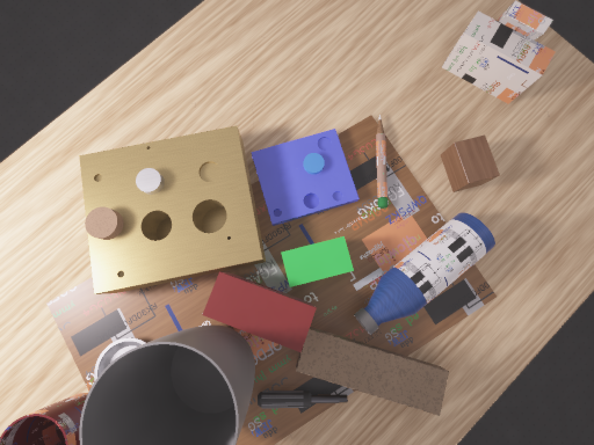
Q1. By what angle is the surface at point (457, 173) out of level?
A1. 90°.

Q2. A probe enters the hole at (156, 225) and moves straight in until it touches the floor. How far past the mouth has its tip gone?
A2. 4.8 centimeters.

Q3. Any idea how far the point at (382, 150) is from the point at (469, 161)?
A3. 10.9 centimeters.

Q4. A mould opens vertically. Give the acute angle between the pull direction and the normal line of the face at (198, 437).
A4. 87°.

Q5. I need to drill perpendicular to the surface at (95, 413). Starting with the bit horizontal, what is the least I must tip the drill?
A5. 0°.

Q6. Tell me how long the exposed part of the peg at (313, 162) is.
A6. 0.8 centimeters.

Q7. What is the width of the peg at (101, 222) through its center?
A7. 3.7 centimeters.

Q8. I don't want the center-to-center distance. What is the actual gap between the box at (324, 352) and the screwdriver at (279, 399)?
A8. 1.2 centimeters.

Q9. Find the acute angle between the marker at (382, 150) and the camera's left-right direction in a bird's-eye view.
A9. 90°.

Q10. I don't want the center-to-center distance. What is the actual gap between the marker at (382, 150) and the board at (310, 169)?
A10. 2.6 centimeters.

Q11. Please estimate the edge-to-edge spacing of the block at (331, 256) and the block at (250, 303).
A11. 1.0 centimeters.

